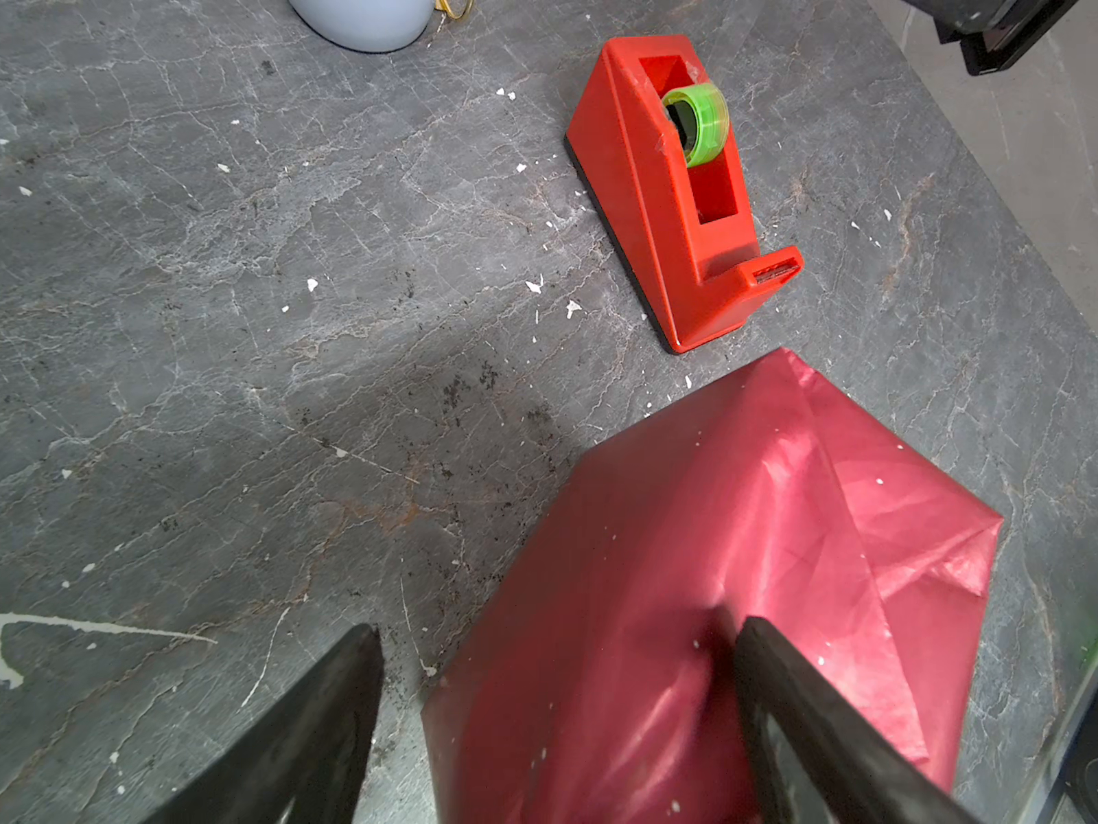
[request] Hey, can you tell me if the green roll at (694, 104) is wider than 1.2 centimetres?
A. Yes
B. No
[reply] A
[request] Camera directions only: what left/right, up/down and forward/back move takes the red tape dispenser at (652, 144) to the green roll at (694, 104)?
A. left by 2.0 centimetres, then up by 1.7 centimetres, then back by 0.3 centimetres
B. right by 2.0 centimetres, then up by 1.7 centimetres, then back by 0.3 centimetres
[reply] B
